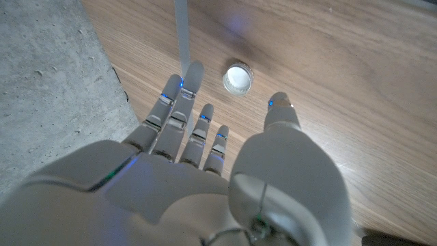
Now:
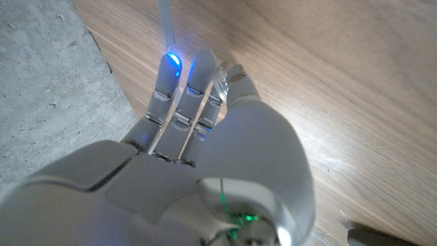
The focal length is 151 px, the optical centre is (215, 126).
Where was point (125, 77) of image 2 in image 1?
[140, 104]
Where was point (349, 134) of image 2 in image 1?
[344, 140]
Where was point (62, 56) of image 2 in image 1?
[89, 89]
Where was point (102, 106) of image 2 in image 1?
[118, 131]
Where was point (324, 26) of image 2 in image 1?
[311, 59]
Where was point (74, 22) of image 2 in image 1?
[101, 61]
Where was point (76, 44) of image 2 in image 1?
[101, 78]
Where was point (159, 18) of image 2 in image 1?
[178, 56]
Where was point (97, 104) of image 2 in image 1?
[113, 129]
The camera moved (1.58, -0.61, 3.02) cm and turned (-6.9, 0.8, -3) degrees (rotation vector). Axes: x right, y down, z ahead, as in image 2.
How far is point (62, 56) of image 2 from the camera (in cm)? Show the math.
In image 1: (89, 89)
Lens distortion: small, but non-square pixels can throw off triangulation
Depth ≈ 30.0 cm
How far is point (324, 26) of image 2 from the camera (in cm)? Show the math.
In image 1: (311, 59)
Lens distortion: small, but non-square pixels can throw off triangulation
Depth ≈ 10.9 cm
